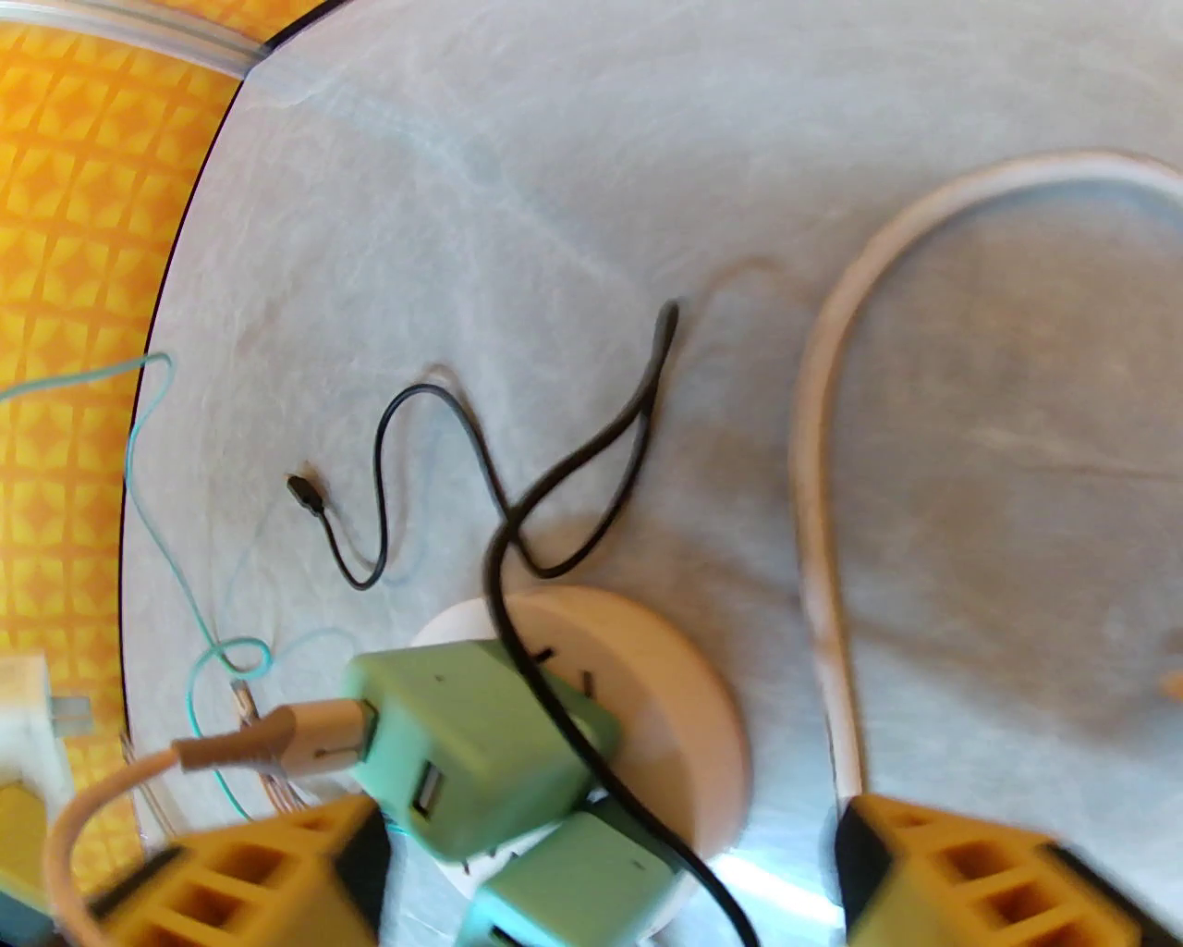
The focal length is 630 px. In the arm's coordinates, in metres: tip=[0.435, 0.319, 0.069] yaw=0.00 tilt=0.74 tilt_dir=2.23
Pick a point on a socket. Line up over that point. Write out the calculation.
Socket: at (664, 676)
Spot straight below the gripper: (698, 754)
Error right in the image ≈ -0.009 m
Error up in the image ≈ 0.016 m
Image right, in the arm's axes = (cos(yaw), sin(yaw)) = (cos(0.00), sin(0.00)) = (1.000, 0.000)
Image up, in the arm's axes = (-sin(yaw), cos(yaw)) = (0.000, 1.000)
Move = error right × image right + error up × image up = -0.009 × (1.000, 0.000) + 0.016 × (0.000, 1.000) = (-0.009, 0.016) m
Target = tip + move = (0.435, 0.319) + (-0.009, 0.016) = (0.426, 0.335) m
Length of the move = √((-0.009)² + 0.016²) = 0.018 m
Already lined up (within 0.02 m)? 0.018 < 0.02, so yes
